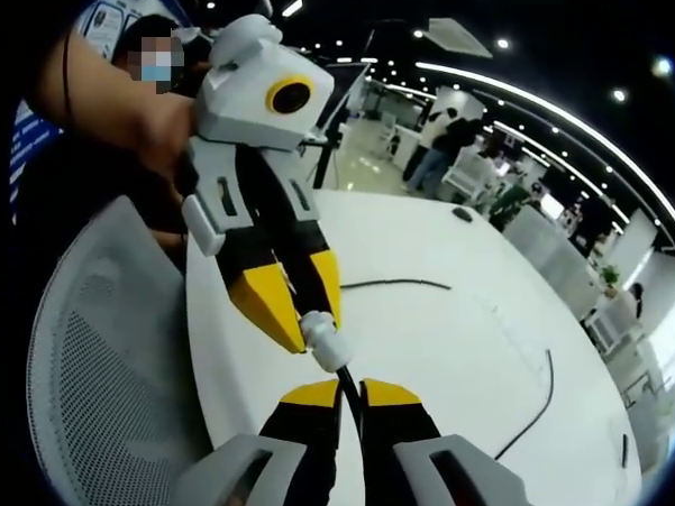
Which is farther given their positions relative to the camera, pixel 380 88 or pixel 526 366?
pixel 380 88

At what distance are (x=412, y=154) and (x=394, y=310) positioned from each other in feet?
12.014

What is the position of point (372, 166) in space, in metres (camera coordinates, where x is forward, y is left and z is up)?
(3.837, -0.586, 1.479)

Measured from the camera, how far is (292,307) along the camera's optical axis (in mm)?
114

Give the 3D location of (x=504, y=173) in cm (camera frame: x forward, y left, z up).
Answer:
(278.6, -250.0, 124.1)

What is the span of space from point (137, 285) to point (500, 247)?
3.572 feet

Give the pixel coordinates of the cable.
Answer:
[352, 396]

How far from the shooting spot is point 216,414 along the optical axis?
18.7 centimetres

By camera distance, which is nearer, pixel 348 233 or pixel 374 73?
pixel 348 233

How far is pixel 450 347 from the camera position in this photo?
0.352 m

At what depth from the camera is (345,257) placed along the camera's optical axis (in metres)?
0.460

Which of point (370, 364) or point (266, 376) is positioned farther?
point (370, 364)

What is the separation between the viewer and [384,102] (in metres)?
4.967

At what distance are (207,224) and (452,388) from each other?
37.2cm

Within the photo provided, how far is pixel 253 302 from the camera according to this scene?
0.103 meters

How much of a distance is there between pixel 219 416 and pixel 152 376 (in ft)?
0.300

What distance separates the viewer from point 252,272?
10.2cm

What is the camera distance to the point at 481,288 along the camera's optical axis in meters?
0.521
